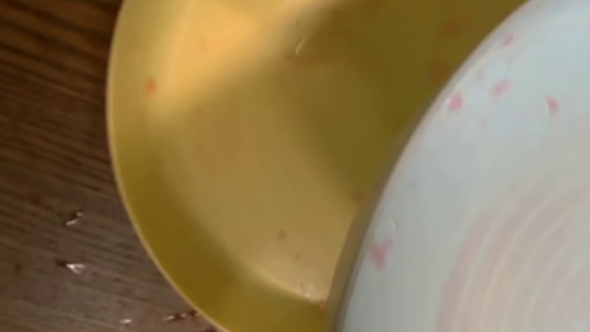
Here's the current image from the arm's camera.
The surface at (285, 201) appears at a camera distance of 0.168 m.
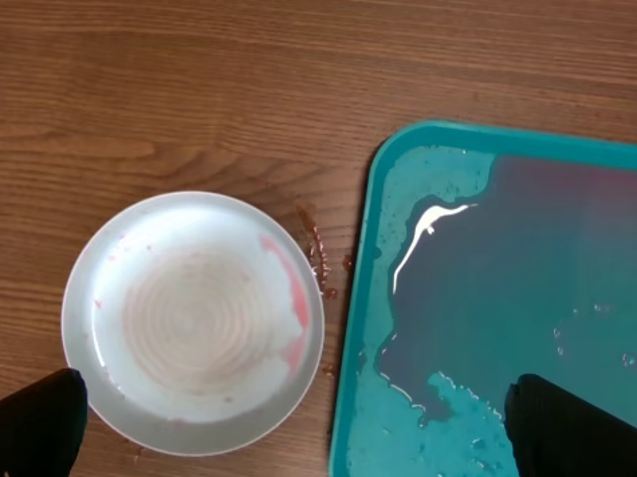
The surface at (59, 194) appears at a camera distance of 0.332 m.
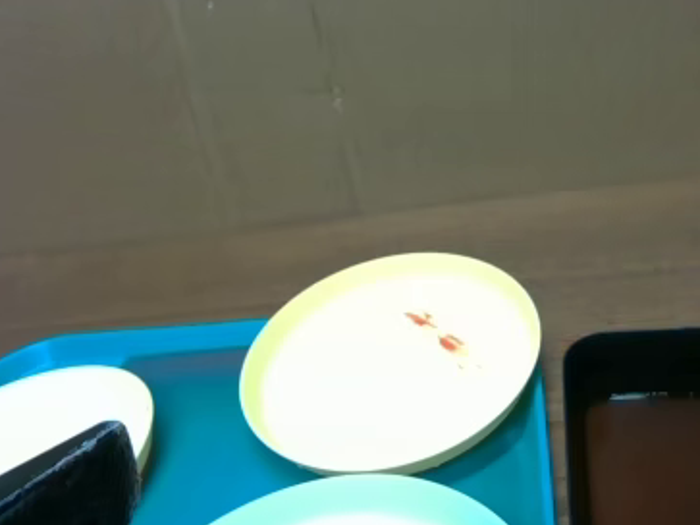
The surface at (159, 323) appears at a camera distance of 0.551 m.
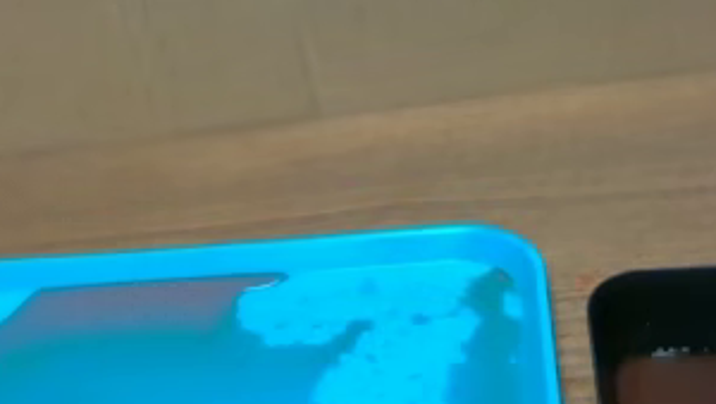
The surface at (621, 187) appears at a camera distance of 0.469 m.
